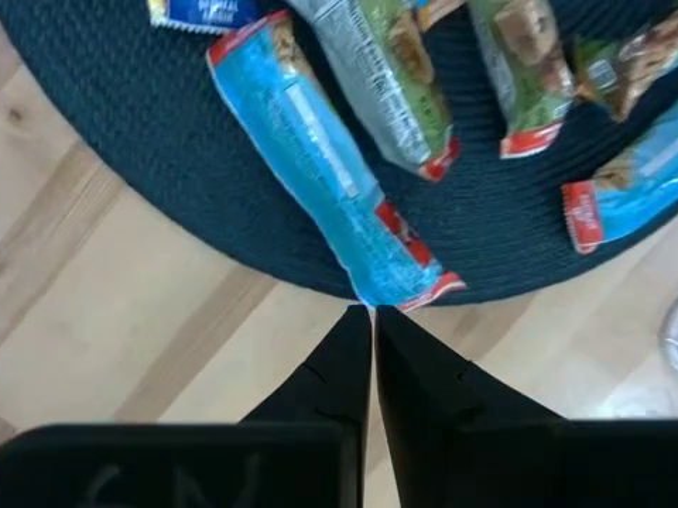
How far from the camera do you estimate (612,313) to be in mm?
235

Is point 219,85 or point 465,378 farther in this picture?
point 219,85

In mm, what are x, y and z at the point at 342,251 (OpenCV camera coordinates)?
(1, -1, 180)

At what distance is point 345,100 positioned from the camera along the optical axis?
0.620 feet

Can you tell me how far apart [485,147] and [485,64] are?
1.36 inches

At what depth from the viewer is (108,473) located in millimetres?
33

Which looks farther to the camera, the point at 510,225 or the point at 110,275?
the point at 510,225

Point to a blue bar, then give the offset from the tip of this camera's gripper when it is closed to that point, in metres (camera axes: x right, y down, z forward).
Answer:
(311, 148), offset (-0.020, -0.055, 0.057)

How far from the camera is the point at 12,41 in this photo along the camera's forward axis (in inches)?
6.52

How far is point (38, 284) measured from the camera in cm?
18.6

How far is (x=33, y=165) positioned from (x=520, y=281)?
0.215 m

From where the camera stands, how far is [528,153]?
0.644 feet

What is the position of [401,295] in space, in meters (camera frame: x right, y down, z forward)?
(0.025, 0.017, 0.185)

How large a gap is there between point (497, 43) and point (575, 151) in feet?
0.218

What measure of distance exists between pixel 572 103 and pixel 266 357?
7.01 inches

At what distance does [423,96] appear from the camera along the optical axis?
0.557ft

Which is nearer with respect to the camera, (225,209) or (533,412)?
(533,412)

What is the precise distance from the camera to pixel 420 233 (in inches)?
8.12
